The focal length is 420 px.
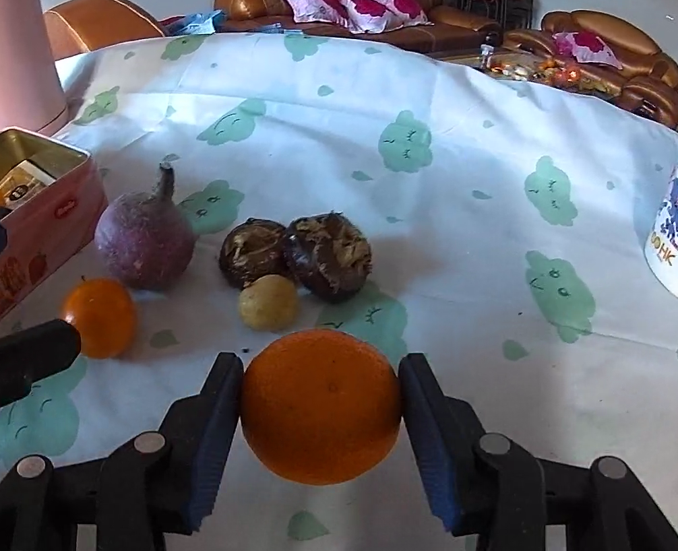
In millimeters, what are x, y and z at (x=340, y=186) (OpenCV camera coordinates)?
(1, -58, 267)

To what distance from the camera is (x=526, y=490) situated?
6.4cm

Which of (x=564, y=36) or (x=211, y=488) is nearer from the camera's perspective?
(x=211, y=488)

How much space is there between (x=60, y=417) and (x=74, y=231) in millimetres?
116

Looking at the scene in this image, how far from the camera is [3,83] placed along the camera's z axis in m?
0.26

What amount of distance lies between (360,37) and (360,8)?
1.135ft

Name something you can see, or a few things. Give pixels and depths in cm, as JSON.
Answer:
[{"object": "tablecloth", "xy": [449, 170], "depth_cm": 29.8}]

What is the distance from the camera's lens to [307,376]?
4.21 inches

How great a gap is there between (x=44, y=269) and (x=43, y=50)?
0.27 m

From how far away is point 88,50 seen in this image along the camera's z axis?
944mm

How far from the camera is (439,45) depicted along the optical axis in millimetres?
2409

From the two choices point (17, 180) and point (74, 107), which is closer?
point (17, 180)

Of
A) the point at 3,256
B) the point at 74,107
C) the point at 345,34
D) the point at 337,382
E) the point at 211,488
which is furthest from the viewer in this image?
the point at 345,34

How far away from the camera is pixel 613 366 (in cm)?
17.5

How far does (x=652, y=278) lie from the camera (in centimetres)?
22.7

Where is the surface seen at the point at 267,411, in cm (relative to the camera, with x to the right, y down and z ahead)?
(-1.8, 3.6, 10.3)

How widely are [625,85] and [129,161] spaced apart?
3.16 meters

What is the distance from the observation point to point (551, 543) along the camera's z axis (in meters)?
0.12
